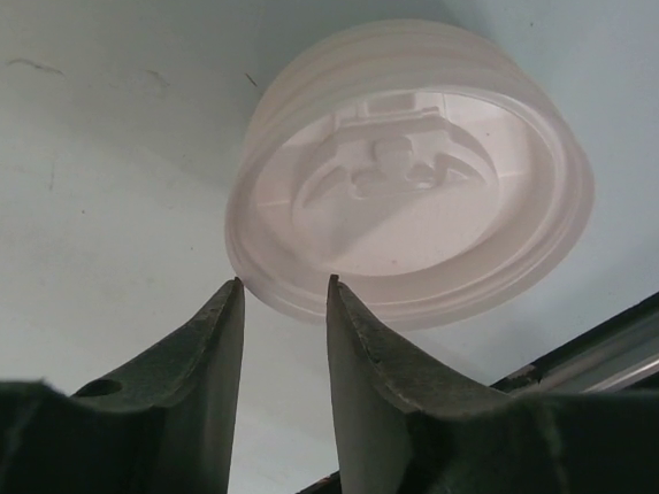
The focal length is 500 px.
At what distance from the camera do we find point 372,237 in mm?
144

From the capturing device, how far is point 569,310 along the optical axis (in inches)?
8.44

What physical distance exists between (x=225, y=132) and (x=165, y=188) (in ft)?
0.114

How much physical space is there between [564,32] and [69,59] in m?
0.153

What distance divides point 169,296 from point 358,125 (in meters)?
0.135

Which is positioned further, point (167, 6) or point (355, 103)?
point (167, 6)

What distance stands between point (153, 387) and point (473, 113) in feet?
0.311

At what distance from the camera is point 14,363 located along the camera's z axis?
0.819 feet

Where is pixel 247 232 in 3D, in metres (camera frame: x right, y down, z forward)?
(-0.023, -0.004, 0.135)

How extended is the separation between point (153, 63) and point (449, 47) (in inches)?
3.66

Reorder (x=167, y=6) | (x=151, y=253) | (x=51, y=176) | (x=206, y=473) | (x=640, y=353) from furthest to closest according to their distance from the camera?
(x=640, y=353)
(x=151, y=253)
(x=51, y=176)
(x=167, y=6)
(x=206, y=473)

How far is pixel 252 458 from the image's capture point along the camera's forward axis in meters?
0.295

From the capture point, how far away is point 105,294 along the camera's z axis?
21.8 centimetres

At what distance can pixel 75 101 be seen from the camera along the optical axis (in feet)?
0.533

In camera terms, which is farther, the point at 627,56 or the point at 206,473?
the point at 627,56

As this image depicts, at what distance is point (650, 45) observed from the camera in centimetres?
15.0

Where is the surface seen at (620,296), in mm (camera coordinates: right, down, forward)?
(117, 20, 209)

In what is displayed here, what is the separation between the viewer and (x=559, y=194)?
132 mm

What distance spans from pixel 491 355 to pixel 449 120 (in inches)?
5.65

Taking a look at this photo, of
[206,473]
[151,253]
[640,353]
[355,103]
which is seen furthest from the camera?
[640,353]

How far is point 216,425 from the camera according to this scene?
85 millimetres

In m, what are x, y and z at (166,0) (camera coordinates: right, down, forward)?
(-0.049, -0.074, 0.143)
